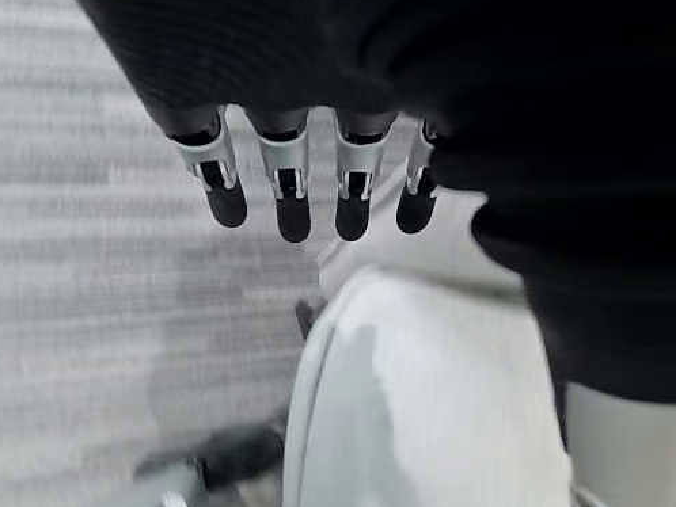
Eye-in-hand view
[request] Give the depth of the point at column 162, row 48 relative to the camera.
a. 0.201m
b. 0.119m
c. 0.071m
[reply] c
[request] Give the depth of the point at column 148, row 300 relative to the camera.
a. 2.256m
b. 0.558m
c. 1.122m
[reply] b
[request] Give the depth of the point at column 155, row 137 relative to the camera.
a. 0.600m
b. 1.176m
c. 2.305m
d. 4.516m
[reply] a
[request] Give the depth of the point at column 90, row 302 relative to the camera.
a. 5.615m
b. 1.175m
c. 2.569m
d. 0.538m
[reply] d
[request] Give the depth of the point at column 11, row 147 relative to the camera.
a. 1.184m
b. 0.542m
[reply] b
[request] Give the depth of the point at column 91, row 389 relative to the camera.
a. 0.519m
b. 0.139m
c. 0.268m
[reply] a
